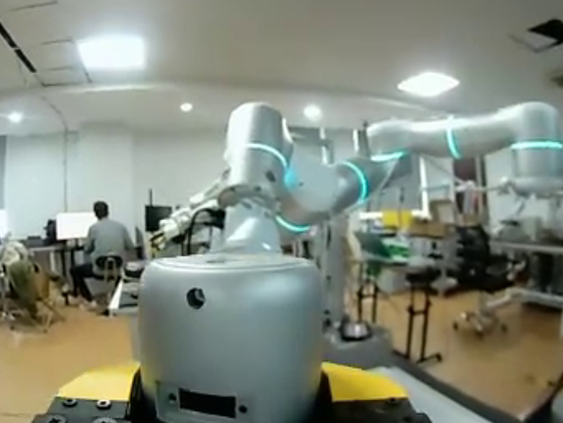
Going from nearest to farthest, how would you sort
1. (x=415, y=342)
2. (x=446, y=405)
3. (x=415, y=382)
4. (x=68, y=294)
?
1. (x=446, y=405)
2. (x=415, y=382)
3. (x=415, y=342)
4. (x=68, y=294)

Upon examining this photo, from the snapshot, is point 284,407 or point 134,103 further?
point 134,103

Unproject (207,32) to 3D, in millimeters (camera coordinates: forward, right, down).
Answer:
(2673, -597, -1545)

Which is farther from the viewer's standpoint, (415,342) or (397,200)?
(397,200)

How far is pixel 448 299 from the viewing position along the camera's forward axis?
3684mm

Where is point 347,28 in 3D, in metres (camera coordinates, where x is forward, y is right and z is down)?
(2.734, 0.616, -1.587)

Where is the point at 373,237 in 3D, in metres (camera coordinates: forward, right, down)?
(2.558, 0.695, 0.188)

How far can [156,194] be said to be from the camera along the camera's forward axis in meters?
4.64

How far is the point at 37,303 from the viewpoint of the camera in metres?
2.81

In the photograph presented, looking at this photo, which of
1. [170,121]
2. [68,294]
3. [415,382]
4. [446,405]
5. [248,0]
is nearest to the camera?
[446,405]

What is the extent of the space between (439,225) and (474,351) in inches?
82.89

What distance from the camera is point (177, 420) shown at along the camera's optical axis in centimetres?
7.1

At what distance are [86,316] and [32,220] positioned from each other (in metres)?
1.74

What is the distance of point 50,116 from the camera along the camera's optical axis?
3754mm

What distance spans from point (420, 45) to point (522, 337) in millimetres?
2781

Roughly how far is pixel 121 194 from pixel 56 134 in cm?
133.1

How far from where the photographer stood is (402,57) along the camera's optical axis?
3276mm

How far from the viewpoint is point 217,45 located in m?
2.95

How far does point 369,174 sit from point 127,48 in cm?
282.6

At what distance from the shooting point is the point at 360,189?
72.5 centimetres

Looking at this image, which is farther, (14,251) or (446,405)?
(14,251)

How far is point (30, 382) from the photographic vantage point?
171.7 cm

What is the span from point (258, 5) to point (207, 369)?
9.101 ft
